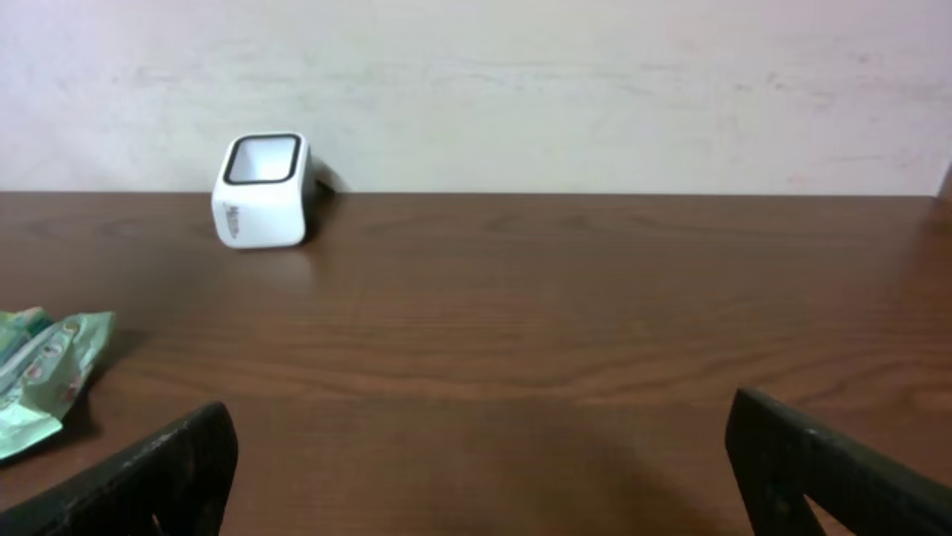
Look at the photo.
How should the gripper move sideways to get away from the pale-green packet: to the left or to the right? Right.
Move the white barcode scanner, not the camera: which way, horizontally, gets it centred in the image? Right.
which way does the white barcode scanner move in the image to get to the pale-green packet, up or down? Down.
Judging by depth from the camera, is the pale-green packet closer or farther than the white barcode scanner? Closer.
